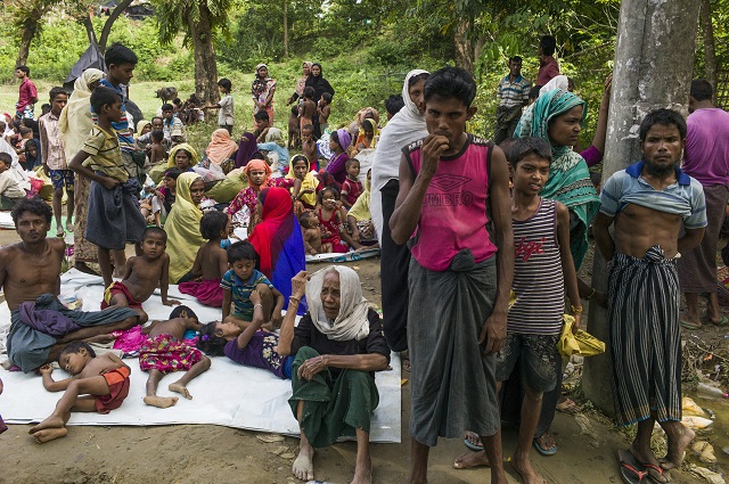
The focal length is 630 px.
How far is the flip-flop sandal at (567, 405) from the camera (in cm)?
365.2
